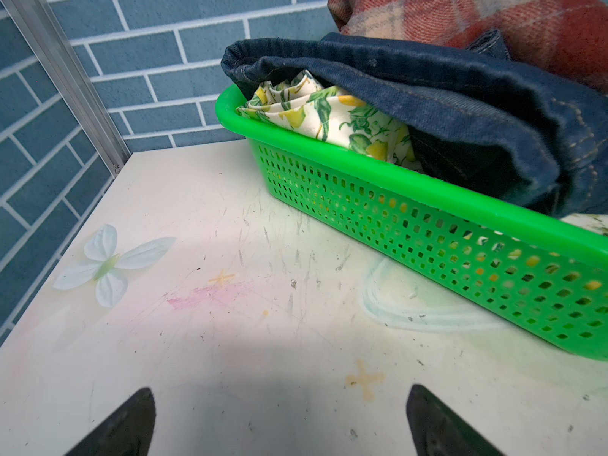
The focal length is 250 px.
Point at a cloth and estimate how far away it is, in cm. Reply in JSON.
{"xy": [330, 116], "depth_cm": 15.3}
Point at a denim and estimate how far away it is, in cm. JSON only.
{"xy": [515, 133], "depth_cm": 10.6}
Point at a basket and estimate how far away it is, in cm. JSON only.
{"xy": [560, 279], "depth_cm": 12.9}
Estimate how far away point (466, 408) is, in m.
0.15
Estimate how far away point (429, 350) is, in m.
0.17
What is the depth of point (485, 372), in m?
0.16
